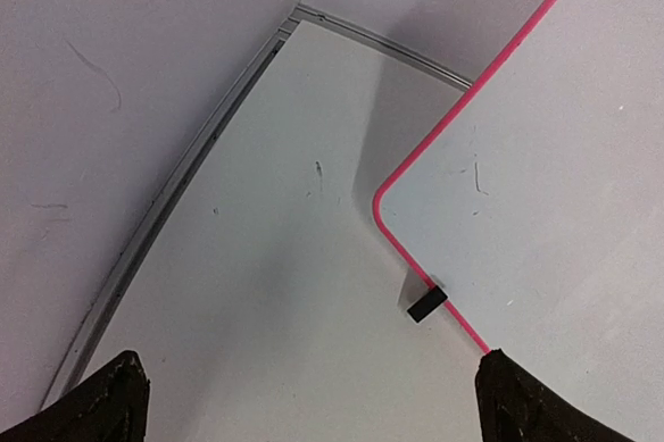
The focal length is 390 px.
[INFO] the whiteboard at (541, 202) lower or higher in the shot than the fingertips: higher
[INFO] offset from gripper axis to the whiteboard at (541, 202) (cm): right by 15, down by 2
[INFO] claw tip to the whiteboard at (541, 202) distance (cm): 20
